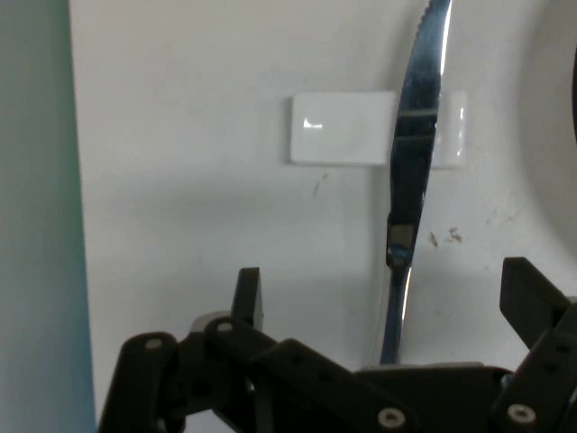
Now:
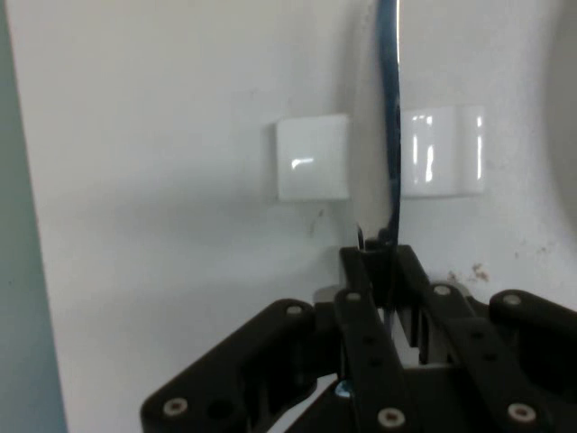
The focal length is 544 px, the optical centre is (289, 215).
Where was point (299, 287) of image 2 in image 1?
[302, 239]
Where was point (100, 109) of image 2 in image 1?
[144, 76]
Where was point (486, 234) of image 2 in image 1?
[463, 203]
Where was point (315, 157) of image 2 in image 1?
[323, 127]
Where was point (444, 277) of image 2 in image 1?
[426, 237]
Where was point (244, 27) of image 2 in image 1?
[272, 14]
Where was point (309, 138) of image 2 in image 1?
[320, 111]
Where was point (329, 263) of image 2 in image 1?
[329, 220]
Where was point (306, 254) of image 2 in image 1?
[310, 211]
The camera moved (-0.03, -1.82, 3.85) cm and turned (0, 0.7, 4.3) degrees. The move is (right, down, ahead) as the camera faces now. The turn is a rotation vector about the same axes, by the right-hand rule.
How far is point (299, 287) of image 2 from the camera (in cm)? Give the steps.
Match in image 1: (302, 239)
Lens distortion: small
Corrected for the turn = (302, 239) rotated by (0, -0.7, -4.3) degrees = (297, 238)
Parallax in y = 238 - 287 = -49 px
Pixels from centre = 238 - 215 = 23 px
Depth = (focal length × move down - pixels from centre × move ahead) / parallax = (544 × (-1.82) - 23 × 3.85) / (-49) = (-990.08 - 88.55) / (-49) = -1078.63 / (-49) = 22.0 cm
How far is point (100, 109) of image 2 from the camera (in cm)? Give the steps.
Match in image 1: (144, 76)
Lens distortion: small
Corrected for the turn = (144, 76) rotated by (0, -0.7, -4.3) degrees = (127, 87)
Parallax in x = 127 - 100 = 27 px
Pixels from centre = 127 - 289 = -162 px
Depth = (focal length × move right - pixels from centre × move ahead) / parallax = (544 × (-0.03) - (-162) × 3.85) / 27 = (-16.32 - (-623.7)) / 27 = 607.38 / 27 = 22.5 cm
